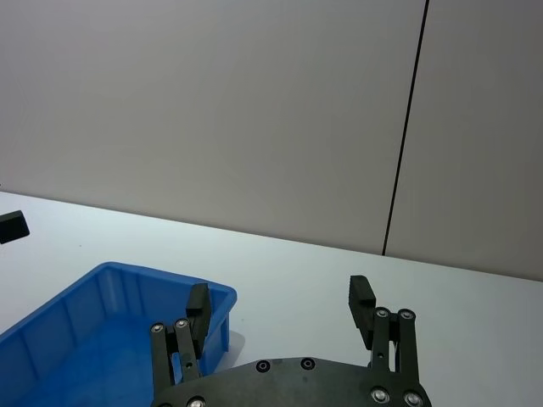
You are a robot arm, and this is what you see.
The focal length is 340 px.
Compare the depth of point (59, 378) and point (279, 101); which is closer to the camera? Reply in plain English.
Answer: Pretty sure it's point (59, 378).
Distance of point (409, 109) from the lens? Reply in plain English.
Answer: Close to 461 mm.
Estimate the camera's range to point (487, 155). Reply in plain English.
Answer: 444 mm, roughly.
